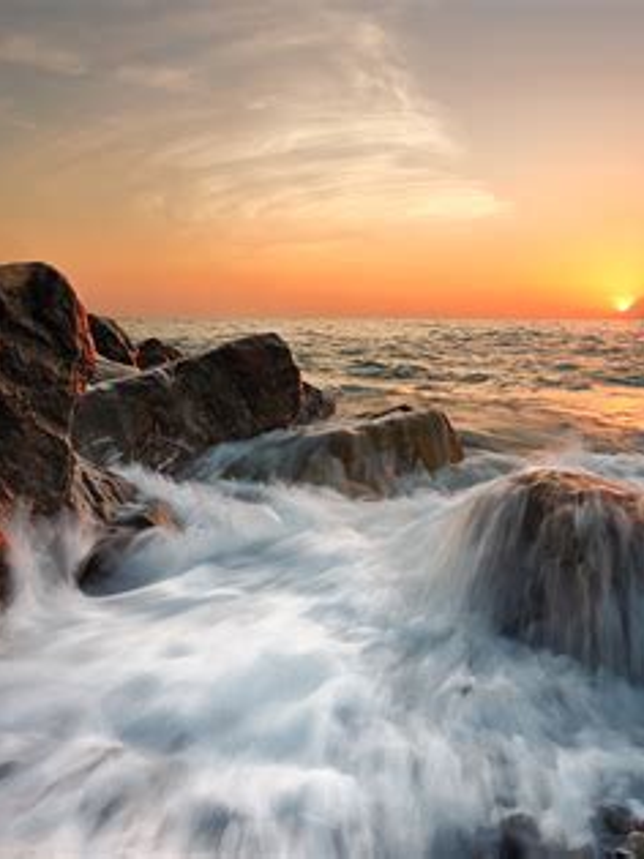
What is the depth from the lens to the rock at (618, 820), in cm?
256.3
